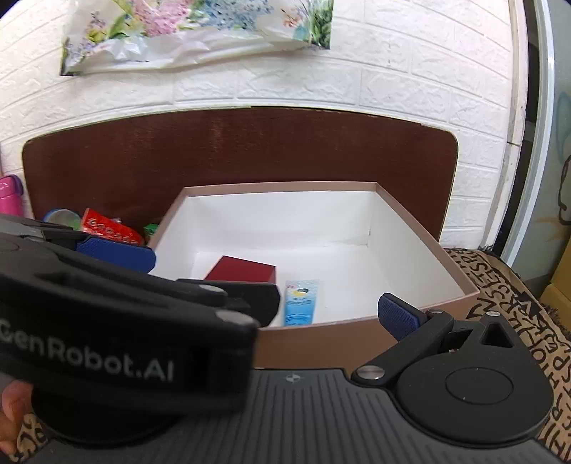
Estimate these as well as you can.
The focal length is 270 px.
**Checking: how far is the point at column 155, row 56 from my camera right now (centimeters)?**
It's 29.6 cm away.

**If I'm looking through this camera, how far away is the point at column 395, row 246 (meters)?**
0.346 m.

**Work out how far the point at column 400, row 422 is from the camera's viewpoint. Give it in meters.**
I'd estimate 0.039 m.

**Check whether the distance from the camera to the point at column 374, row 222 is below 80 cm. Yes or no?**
yes

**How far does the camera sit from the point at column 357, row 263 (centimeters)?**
Approximately 41.0 cm.

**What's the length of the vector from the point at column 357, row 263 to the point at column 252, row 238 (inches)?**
It comes to 6.7 in.

